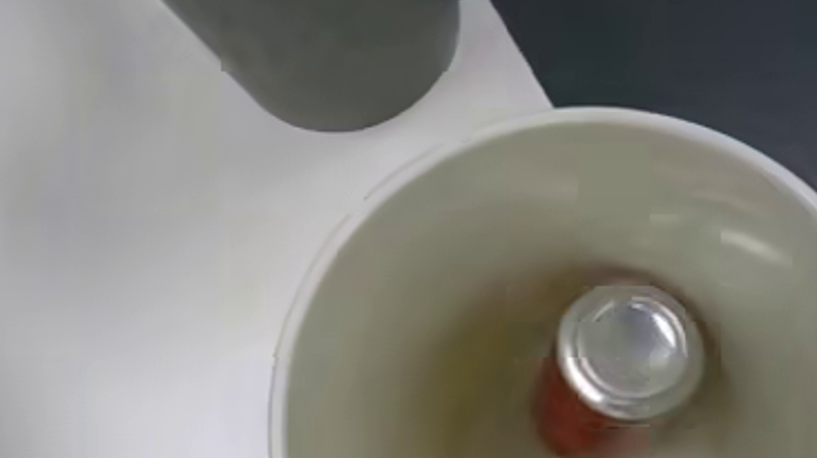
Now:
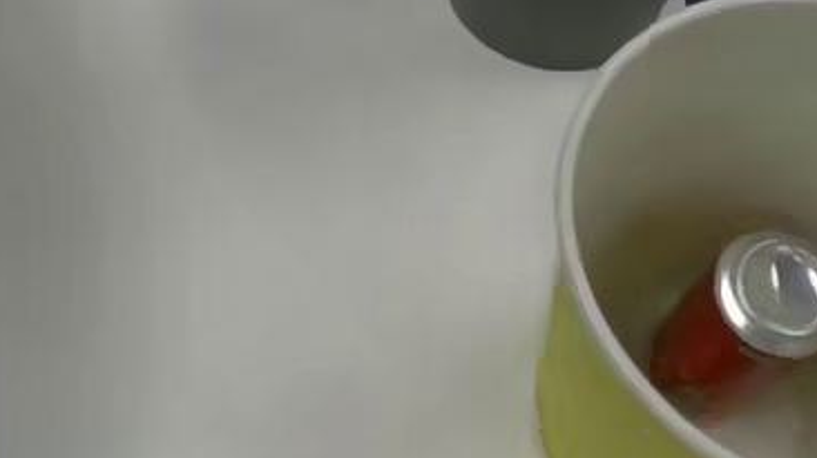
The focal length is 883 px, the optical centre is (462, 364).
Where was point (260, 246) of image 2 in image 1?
[147, 429]
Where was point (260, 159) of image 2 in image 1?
[120, 338]
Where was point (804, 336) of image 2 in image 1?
[663, 391]
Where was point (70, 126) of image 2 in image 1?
out of view
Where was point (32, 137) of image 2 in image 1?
out of view
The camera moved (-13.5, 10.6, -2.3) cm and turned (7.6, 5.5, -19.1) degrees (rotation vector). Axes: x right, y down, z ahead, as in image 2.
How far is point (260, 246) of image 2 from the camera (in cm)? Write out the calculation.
In image 1: (147, 429)
Lens distortion: small
With the camera's turn undone = (147, 429) rotated by (-7.6, -5.5, 19.1) degrees = (21, 424)
Disparity in x = 21 − 260 = -239 px
Pixels from centre = 21 − 462 = -441 px
Depth = (focal length × move right − pixels from centre × move ahead) / disparity = (883 × (-13.5) − (-441) × (-2.3)) / (-239) = (-11920.5 − 1014.3) / (-239) = -12934.8 / (-239) = 54.1 cm
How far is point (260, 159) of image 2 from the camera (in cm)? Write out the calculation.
In image 1: (120, 338)
Lens distortion: small
With the camera's turn undone = (120, 338) rotated by (-7.6, -5.5, 19.1) degrees = (31, 325)
Disparity in x = 31 − 260 = -229 px
Pixels from centre = 31 − 462 = -431 px
Depth = (focal length × move right − pixels from centre × move ahead) / disparity = (883 × (-13.5) − (-431) × (-2.3)) / (-229) = (-11920.5 − 991.3) / (-229) = -12911.8 / (-229) = 56.4 cm
